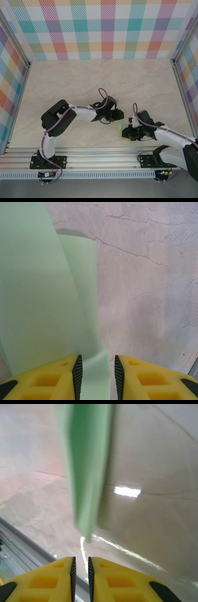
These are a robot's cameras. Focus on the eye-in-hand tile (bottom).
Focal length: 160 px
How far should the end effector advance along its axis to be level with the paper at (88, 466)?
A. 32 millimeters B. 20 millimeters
B
